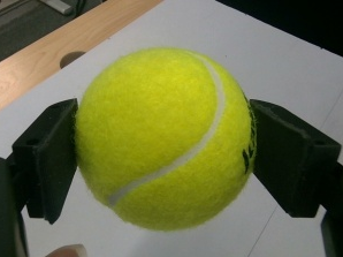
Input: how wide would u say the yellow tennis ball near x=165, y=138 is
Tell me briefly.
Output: 67 mm, roughly.
